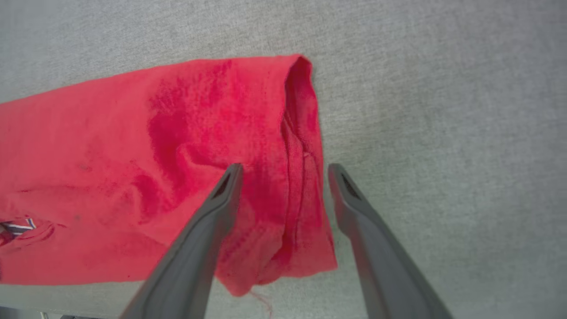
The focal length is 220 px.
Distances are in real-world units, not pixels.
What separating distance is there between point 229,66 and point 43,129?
0.16 m

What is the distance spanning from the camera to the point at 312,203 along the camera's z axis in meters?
0.13

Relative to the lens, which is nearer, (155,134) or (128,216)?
(155,134)

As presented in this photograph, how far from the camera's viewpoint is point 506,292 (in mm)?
110

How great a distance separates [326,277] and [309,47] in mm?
137

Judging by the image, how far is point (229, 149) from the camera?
134 mm

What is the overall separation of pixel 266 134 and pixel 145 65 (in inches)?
3.93

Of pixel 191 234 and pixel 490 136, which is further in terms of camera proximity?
pixel 490 136

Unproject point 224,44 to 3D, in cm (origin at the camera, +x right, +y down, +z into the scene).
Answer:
(-3.7, -7.1, 13.6)

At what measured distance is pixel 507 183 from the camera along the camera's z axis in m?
0.11

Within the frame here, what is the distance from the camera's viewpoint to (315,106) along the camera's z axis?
0.413 ft

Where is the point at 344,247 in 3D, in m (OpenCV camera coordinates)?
(0.037, 0.053, 0.128)

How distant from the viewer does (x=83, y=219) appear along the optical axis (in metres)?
0.16

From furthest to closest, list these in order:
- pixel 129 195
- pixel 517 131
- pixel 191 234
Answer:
pixel 129 195 > pixel 517 131 > pixel 191 234

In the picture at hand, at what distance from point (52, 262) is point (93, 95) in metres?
0.14

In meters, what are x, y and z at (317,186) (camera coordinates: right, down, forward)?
(0.020, 0.017, 0.127)

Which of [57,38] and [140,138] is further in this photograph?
[57,38]

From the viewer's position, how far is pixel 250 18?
0.440 ft

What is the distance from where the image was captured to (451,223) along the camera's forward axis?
0.12 metres

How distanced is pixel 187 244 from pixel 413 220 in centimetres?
11.4

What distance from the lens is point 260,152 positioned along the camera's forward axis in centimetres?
12.7

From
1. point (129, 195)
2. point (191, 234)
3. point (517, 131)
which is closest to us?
point (191, 234)

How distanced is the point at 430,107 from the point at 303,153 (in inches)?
2.84
